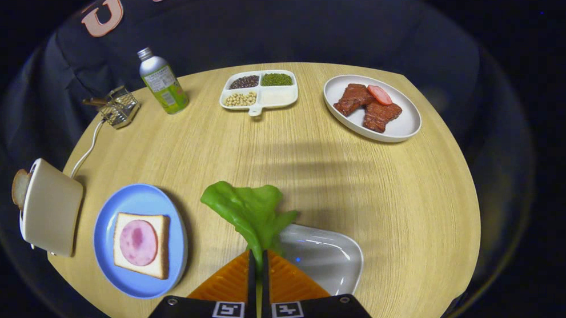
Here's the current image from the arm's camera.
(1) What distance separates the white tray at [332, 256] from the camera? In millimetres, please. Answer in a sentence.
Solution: In this image, the depth of the white tray at [332, 256] is roughly 186 millimetres.
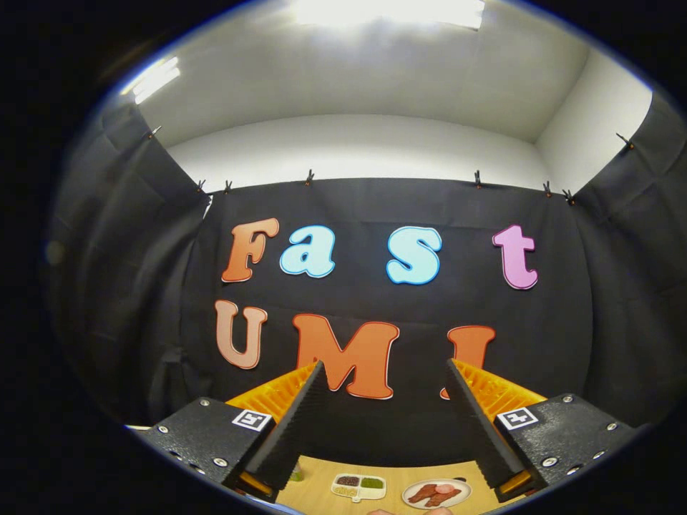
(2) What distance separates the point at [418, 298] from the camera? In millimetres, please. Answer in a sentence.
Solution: In this image, the depth of the point at [418, 298] is roughly 679 millimetres.
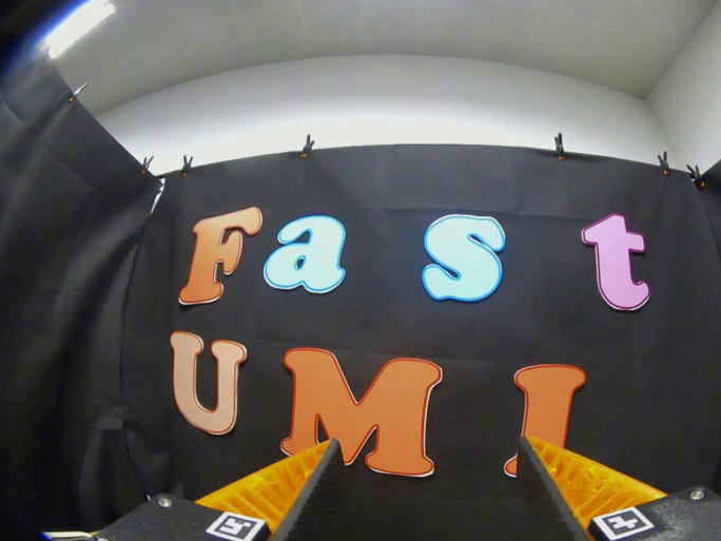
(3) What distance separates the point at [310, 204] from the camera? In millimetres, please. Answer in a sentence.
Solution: In this image, the depth of the point at [310, 204] is roughly 926 millimetres.
